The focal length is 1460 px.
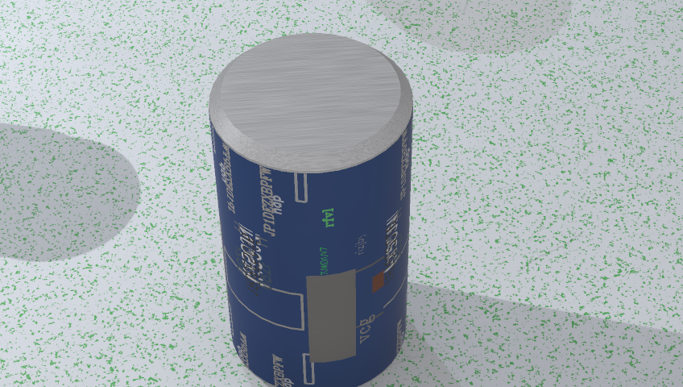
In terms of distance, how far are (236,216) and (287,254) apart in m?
0.021

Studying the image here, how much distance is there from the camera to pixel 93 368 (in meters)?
0.546

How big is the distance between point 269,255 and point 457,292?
0.113 m

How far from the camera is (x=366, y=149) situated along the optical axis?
45.3cm

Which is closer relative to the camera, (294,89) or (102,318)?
(294,89)

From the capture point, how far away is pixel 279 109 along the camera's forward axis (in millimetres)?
464

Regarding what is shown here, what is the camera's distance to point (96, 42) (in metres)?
0.679

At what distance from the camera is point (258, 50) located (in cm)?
48.4

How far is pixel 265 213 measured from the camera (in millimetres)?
468

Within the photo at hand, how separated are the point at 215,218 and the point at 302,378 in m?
0.101

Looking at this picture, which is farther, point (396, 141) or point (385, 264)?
point (385, 264)

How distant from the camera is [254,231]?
0.477 meters

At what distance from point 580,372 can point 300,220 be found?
140 millimetres

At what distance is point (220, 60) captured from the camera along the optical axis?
0.670 meters

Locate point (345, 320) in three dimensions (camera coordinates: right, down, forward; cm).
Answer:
(0.2, 4.4, 50.3)

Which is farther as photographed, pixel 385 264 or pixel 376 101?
pixel 385 264

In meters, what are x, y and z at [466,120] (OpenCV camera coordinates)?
(0.055, -0.032, 0.639)
